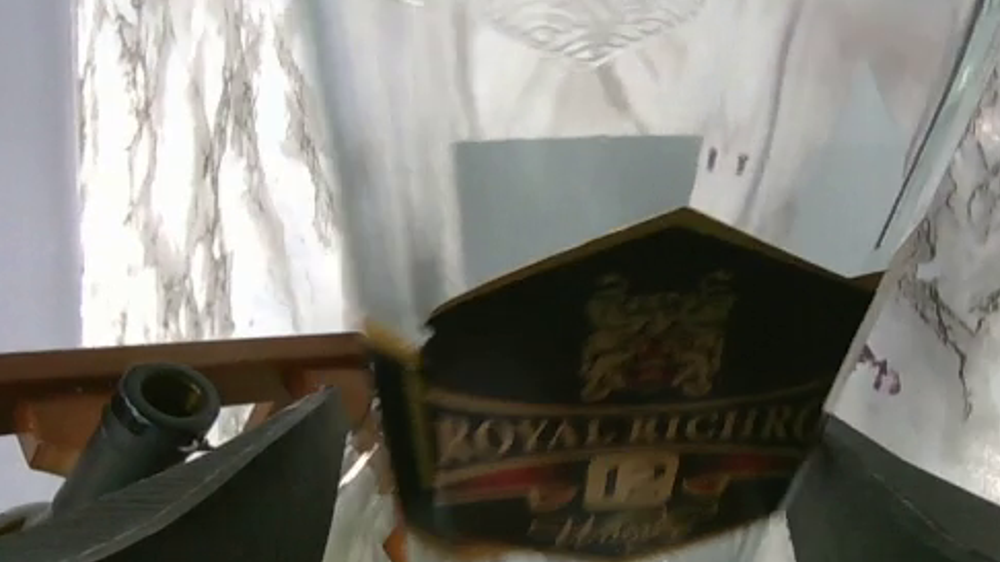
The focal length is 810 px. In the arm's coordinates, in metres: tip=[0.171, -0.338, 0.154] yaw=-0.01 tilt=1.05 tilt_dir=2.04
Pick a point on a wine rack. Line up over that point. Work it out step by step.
Wine rack: at (54, 388)
Where the gripper would land: (847, 376)
Gap right in the image ≈ -0.237 m
Gap up in the image ≈ -0.006 m
Image right, in the arm's axes = (cos(yaw), sin(yaw)) = (cos(-0.01), sin(-0.01)) = (1.000, -0.010)
Image up, in the arm's axes = (-sin(yaw), cos(yaw)) = (0.010, 1.000)
Move = gap right × image right + gap up × image up = -0.237 × (1.000, -0.010) + (-0.006) × (0.010, 1.000) = (-0.237, -0.004) m
New position = tip + move = (0.171, -0.338) + (-0.237, -0.004) = (-0.066, -0.342) m
Distance to move = √((-0.237)² + (-0.004)²) = 0.237 m
Lined up before moving (within 0.02 m)? 0.237 ≥ 0.02, so no
